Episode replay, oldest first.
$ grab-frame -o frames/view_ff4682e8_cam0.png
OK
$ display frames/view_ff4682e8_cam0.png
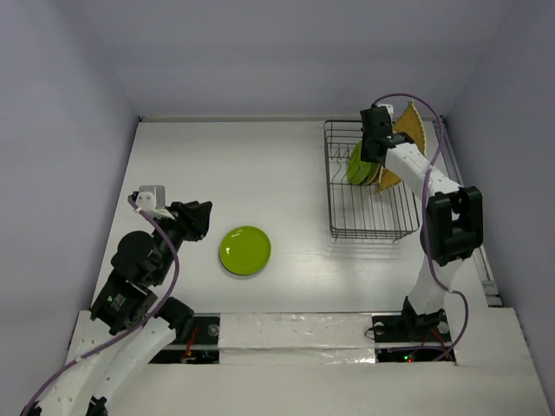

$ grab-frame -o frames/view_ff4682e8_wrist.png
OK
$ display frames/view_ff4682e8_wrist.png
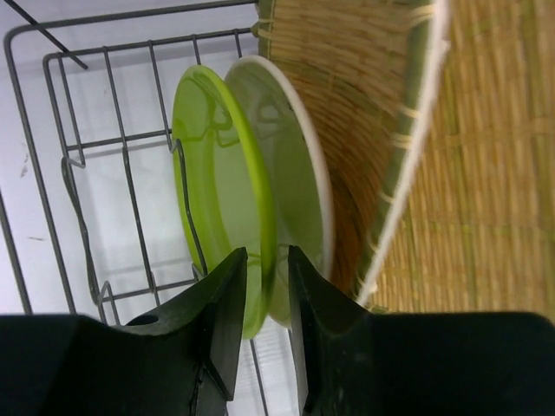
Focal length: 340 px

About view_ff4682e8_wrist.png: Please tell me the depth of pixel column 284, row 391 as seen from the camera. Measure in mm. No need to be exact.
Approximately 278 mm
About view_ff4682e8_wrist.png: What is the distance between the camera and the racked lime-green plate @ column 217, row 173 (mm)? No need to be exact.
Approximately 205 mm
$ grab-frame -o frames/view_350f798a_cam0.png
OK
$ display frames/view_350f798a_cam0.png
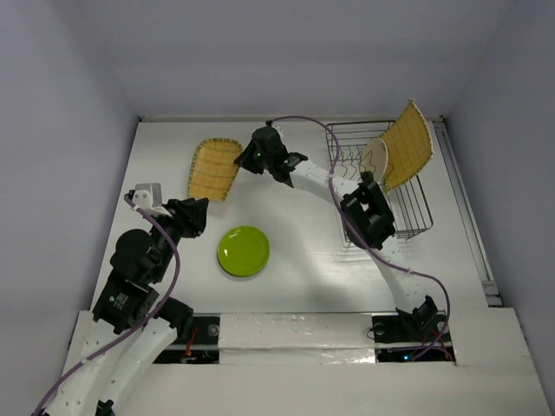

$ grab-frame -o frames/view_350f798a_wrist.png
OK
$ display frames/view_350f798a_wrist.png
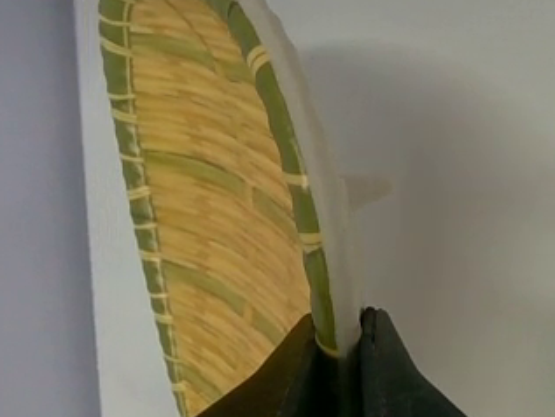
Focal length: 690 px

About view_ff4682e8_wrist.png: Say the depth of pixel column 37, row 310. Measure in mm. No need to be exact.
Approximately 249 mm
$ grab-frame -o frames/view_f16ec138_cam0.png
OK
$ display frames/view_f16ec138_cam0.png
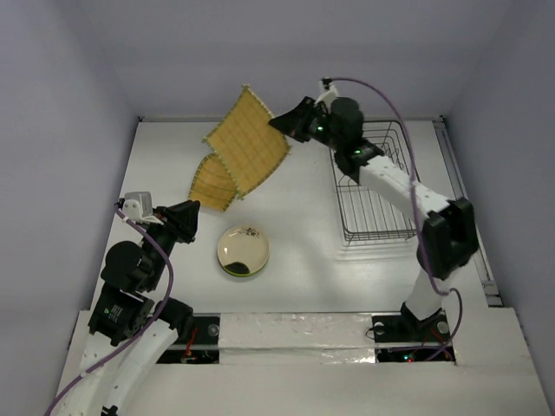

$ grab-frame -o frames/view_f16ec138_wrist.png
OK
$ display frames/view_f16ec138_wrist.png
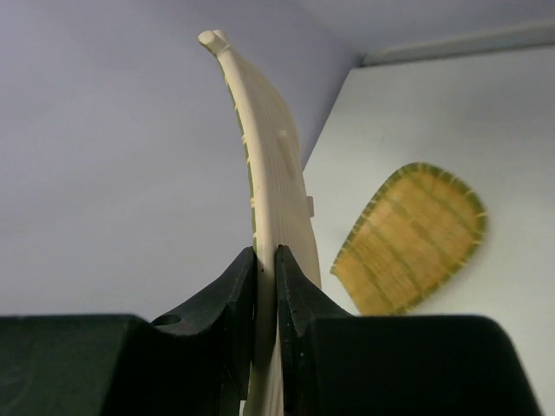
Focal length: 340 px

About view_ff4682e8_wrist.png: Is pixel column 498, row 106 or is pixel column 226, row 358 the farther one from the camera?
Pixel column 498, row 106
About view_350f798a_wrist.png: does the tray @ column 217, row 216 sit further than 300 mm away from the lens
No
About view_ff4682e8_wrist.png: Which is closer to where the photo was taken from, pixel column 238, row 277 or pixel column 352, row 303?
Pixel column 352, row 303
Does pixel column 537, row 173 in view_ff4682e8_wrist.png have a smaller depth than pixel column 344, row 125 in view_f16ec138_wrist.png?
Yes
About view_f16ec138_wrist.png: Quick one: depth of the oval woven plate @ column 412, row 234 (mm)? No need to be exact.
Approximately 437 mm
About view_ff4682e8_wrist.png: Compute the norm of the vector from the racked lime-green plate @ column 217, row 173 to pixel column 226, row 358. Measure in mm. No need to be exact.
Approximately 127 mm
